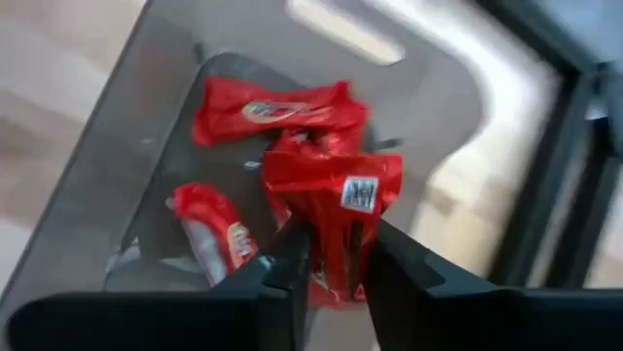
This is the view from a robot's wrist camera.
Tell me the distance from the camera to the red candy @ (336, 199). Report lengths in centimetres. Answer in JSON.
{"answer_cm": 8.4}
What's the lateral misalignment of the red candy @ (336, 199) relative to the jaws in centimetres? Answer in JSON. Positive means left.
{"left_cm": 0.3}
